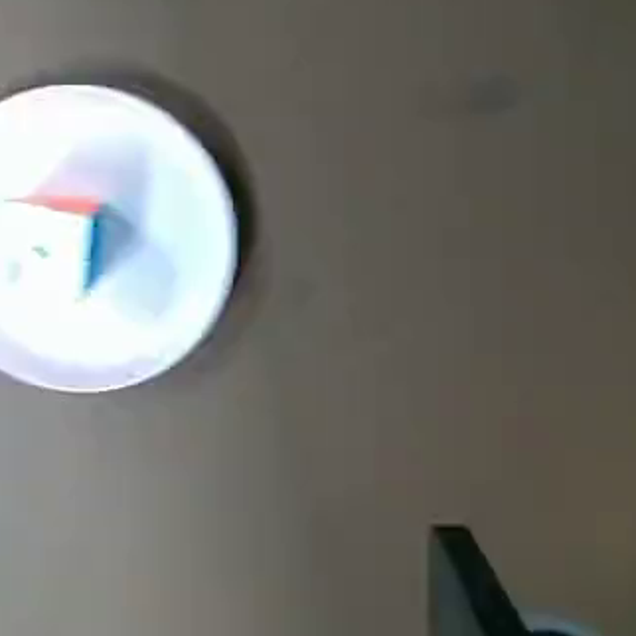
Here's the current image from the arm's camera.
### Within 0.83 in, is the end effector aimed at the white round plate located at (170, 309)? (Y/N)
N

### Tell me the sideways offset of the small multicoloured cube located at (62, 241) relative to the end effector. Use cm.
left 9.7 cm

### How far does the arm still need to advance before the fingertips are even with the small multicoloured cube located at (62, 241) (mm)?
274 mm

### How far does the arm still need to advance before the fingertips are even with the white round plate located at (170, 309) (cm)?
31.7 cm

